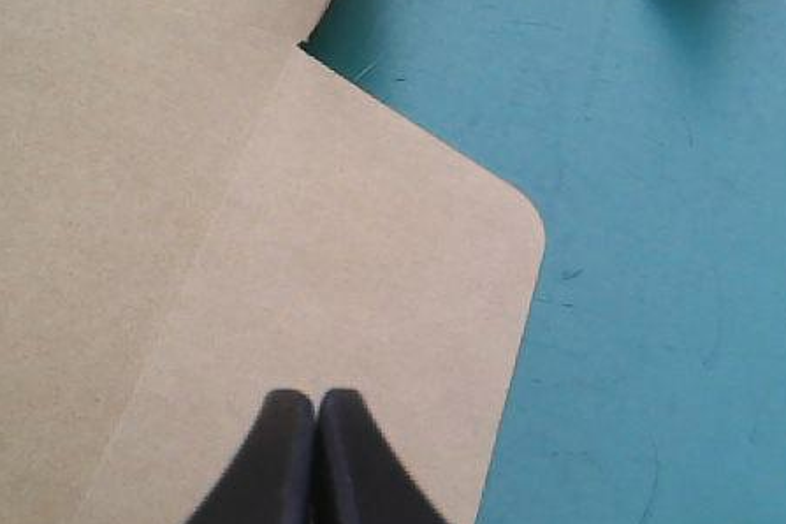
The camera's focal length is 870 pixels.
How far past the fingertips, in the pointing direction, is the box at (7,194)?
159 mm
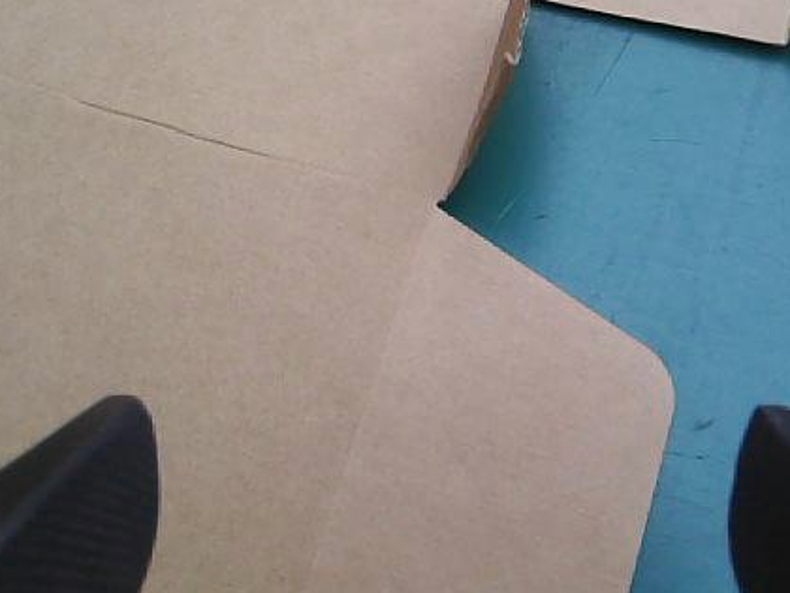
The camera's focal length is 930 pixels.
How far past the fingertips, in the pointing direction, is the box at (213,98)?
265 mm
